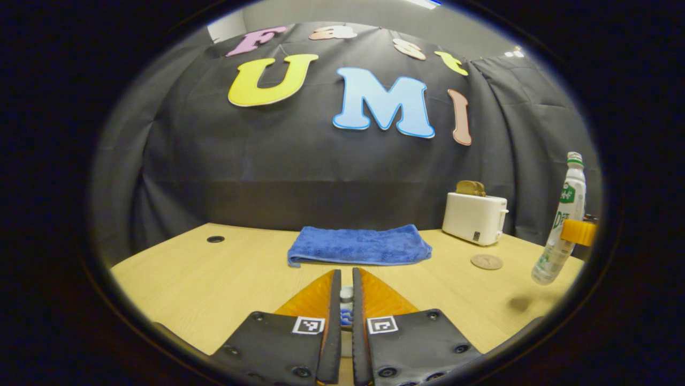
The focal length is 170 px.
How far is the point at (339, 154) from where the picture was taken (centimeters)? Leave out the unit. 52.7
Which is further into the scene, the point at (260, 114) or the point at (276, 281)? point at (260, 114)
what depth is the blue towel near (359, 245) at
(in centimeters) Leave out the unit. 40.5
